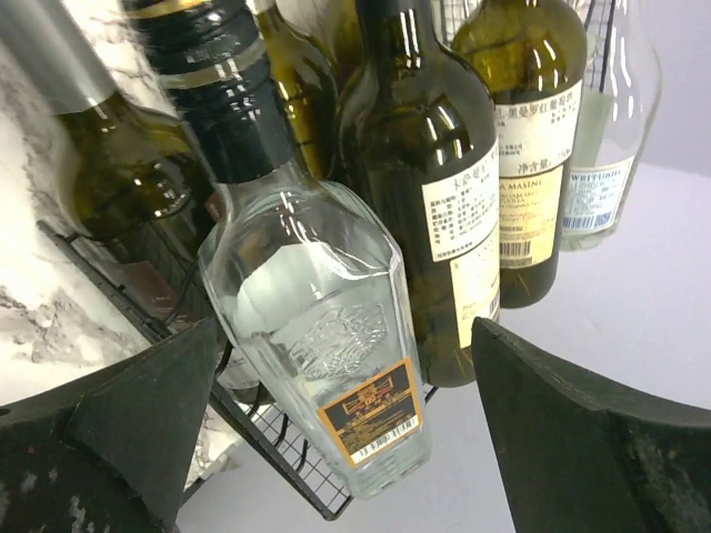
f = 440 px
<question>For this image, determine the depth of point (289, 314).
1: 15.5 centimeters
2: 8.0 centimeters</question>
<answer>1</answer>
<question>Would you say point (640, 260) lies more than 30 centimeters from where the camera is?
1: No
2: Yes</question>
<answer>2</answer>
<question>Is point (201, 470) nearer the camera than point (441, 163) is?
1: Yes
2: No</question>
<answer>2</answer>
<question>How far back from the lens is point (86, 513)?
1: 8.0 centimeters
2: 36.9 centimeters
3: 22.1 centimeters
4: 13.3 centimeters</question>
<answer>1</answer>
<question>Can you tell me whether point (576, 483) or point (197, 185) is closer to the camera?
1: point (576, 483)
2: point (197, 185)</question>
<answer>1</answer>
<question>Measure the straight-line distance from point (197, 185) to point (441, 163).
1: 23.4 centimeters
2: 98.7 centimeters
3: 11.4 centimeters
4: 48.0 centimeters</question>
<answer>3</answer>
